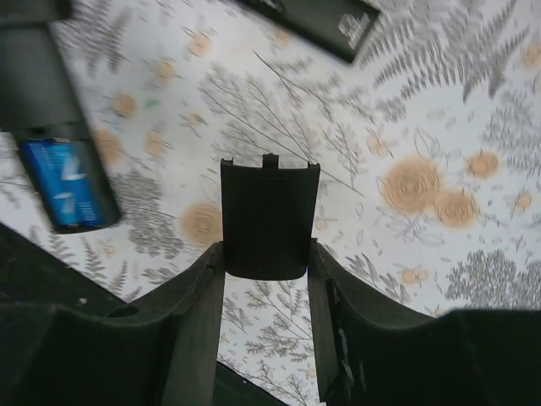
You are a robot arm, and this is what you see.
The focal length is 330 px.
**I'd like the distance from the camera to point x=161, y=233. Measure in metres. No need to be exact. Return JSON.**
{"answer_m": 0.29}

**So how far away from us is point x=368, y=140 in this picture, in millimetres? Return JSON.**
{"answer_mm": 256}

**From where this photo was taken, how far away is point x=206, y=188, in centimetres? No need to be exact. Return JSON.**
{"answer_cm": 28}

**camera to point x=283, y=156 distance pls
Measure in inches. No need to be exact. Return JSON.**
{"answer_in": 10}

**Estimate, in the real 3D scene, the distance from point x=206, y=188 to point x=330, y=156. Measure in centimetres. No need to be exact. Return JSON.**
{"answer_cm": 10}

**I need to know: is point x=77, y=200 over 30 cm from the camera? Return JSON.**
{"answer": false}

